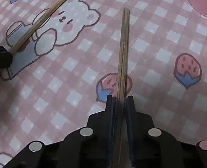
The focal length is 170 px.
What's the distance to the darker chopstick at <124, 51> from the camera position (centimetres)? 15
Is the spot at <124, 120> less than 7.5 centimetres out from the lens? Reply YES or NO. NO
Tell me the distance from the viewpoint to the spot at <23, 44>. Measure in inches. 7
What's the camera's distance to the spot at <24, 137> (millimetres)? 137
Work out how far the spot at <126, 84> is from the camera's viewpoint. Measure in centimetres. 14
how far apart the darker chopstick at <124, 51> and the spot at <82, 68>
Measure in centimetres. 4
